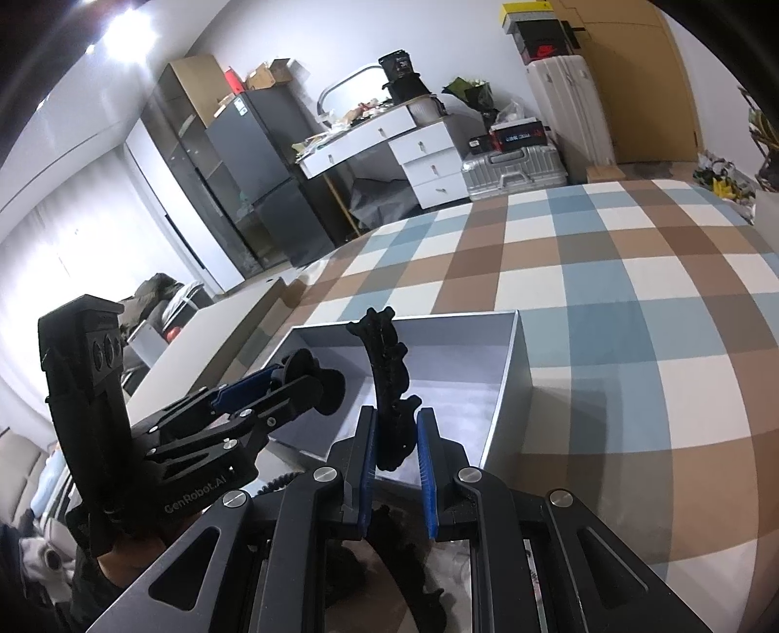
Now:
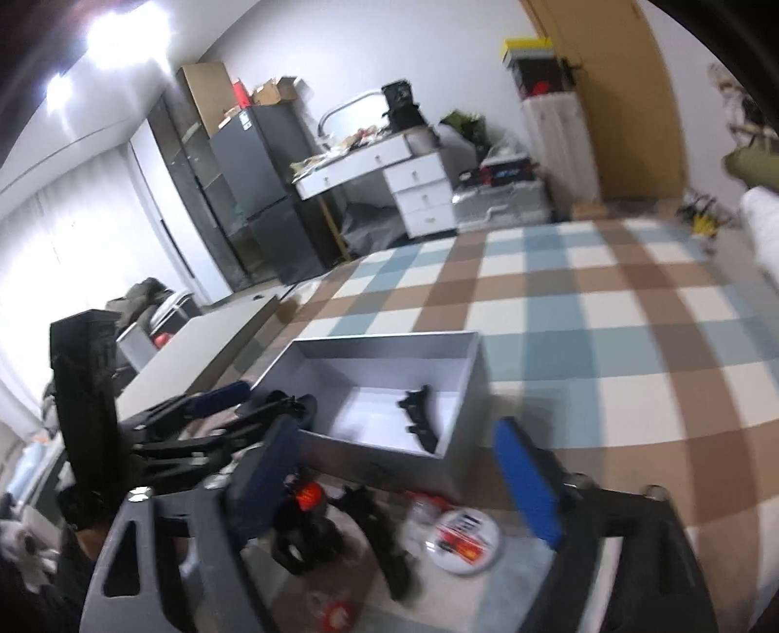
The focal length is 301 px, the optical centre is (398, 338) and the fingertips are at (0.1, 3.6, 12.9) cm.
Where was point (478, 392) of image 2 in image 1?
[518, 383]
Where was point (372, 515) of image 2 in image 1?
[400, 542]
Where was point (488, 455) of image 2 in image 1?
[528, 464]
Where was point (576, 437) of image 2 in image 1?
[633, 438]
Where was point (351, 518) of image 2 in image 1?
[371, 547]
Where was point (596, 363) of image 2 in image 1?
[650, 343]
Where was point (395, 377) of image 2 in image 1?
[419, 367]
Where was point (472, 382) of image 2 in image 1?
[512, 371]
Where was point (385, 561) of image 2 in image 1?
[414, 598]
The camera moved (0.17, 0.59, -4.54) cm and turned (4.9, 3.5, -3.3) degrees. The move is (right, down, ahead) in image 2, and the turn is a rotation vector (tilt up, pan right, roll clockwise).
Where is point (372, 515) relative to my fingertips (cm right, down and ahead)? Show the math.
In image 1: (400, 542)
Lens distortion: too large to triangulate
Depth by eye ≈ 17.3 cm
Right of the camera ≈ -1.7 cm
Down from the camera ≈ 11.7 cm
Offset = (right, down, depth) - fingertips = (-1.7, 11.7, 17.3) - (0.1, 3.6, 12.9) = (-1.8, 8.1, 4.4) cm
Between the fingers? no
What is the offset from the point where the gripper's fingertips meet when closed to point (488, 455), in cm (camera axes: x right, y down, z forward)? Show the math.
In image 1: (528, 464)
Lens distortion: too large to triangulate
Depth by eye ≈ 19.1 cm
Right of the camera ≈ 6.3 cm
Down from the camera ≈ 8.1 cm
Offset = (right, down, depth) - fingertips = (6.3, 8.1, 19.1) - (0.1, 3.6, 12.9) = (6.2, 4.5, 6.2) cm
Between the fingers? no
